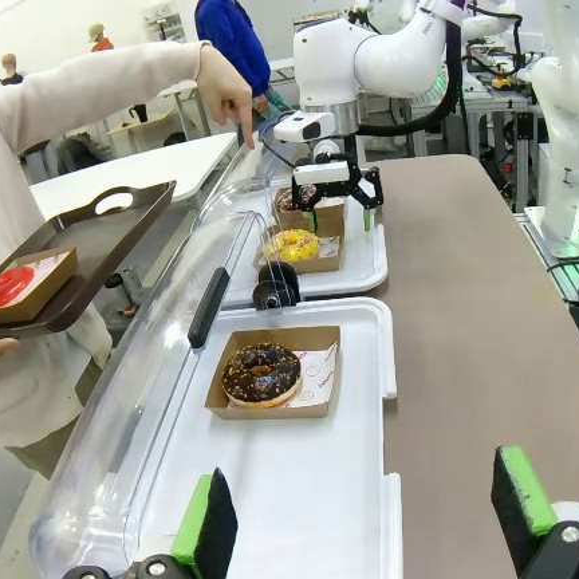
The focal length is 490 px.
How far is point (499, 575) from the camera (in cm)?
35.3
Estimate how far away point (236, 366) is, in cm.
56.5
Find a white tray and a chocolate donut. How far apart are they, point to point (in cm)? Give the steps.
White tray: at (315, 563), depth ≈ 39.0 cm
Chocolate donut: at (262, 374), depth ≈ 55.4 cm
Difference in the image plane ≈ 16.4 cm
Depth difference = 55.4 - 39.0 = 16.4 cm
Total distance = sqrt(difference in the image plane^2 + depth difference^2) = sqrt(16.4^2 + 16.4^2) = 23.2 cm
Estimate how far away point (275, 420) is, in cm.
53.0
